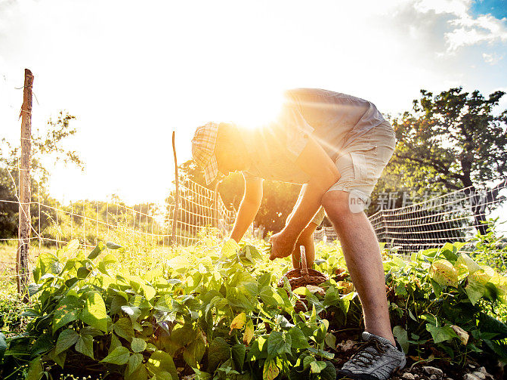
For the thin wooden stake seen at column 26, row 189, the width is 6cm.
Taking its longest dimension, the thin wooden stake seen at column 26, row 189 measures about 126cm.
The segment joining the checkered cap seen at column 205, row 149 and the sneaker seen at column 373, row 360 has a length of 96cm.
The nearer to the camera, of the sneaker seen at column 373, row 360 and the thin wooden stake seen at column 26, row 189, is the sneaker.
